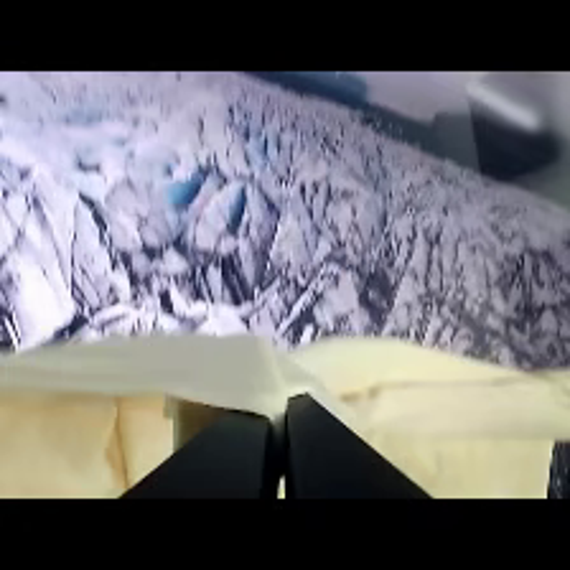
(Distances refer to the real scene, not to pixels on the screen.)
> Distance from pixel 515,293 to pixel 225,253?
Around 42.8 cm.
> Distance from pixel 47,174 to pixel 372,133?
Around 37.1 cm.
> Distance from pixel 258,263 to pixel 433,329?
Around 22.5 cm.
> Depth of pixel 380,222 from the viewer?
Around 60.3 cm.
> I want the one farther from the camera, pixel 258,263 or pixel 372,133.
Pixel 372,133.
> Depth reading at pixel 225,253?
Around 46.7 cm.
